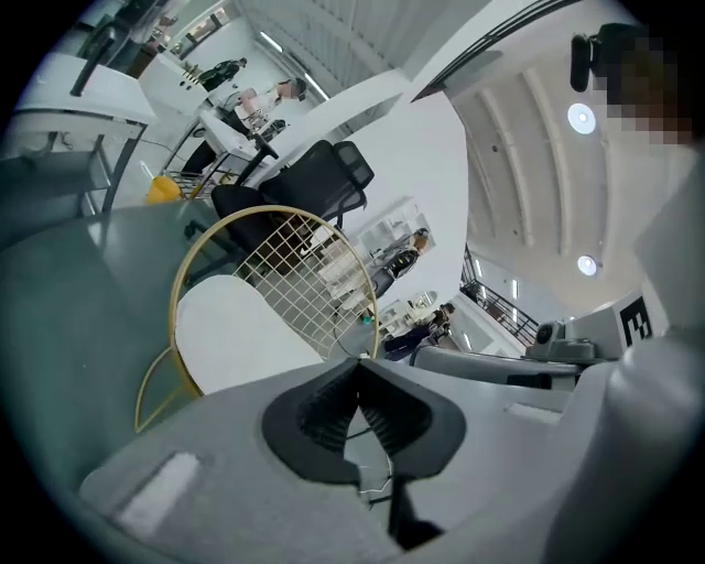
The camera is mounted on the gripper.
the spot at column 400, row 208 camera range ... 100.3 in.
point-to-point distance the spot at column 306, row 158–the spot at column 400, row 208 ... 78.5 in.
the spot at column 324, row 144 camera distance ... 35.9 in.
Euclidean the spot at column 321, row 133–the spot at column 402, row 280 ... 106.3 in.
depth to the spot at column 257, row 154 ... 24.4 in.
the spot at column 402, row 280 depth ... 125.6 in.
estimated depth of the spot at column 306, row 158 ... 35.7 in.
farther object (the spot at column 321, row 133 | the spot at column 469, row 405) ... The spot at column 321, row 133.
